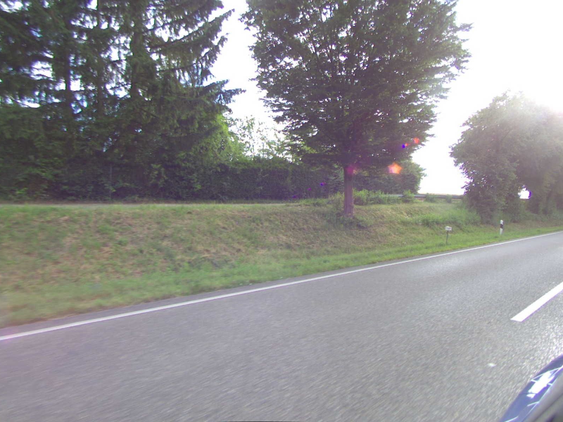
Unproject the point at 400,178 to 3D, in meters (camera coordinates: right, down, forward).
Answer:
(10.85, -2.91, 32.73)

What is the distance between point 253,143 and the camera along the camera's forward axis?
44596 mm

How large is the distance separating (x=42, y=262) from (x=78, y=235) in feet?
4.27

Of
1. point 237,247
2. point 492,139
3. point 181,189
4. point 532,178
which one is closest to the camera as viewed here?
point 237,247

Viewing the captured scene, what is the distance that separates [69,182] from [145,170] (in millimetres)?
3171

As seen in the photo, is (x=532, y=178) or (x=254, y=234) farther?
(x=532, y=178)

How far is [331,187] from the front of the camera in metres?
26.3

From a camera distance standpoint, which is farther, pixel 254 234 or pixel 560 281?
pixel 254 234

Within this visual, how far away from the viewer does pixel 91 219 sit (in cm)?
938

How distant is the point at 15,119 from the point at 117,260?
8.07m

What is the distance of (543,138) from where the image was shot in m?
34.4

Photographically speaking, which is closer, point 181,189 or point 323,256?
point 323,256

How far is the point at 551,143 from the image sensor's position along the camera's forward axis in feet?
106

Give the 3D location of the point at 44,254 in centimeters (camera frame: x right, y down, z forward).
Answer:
(-535, 95, 761)

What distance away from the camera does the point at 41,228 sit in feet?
27.4

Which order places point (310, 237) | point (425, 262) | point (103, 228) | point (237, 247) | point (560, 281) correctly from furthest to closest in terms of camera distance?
1. point (310, 237)
2. point (237, 247)
3. point (425, 262)
4. point (103, 228)
5. point (560, 281)

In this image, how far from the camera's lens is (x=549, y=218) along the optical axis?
44570 millimetres

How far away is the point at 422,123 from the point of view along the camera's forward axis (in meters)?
16.4

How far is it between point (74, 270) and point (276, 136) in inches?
727

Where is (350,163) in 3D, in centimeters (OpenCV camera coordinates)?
(297, -198, 1526)

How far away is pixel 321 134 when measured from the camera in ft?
49.7

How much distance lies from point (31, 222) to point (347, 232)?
462 inches

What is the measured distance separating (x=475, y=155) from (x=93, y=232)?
94.3 feet
